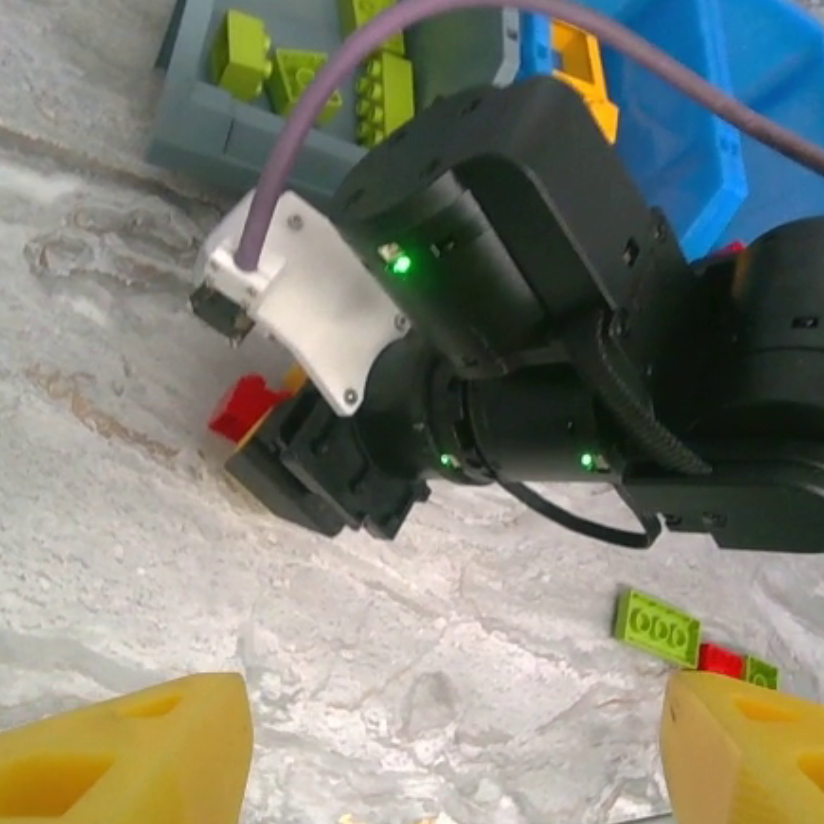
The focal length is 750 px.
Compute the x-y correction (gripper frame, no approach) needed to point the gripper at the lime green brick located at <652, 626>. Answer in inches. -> right by 4.9 in, down by 9.3 in
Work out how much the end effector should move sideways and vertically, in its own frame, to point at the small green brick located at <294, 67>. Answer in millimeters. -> left by 88 mm, up by 78 mm
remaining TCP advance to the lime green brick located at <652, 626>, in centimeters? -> 29.7 cm
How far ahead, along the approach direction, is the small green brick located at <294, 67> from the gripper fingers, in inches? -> 15.1 in
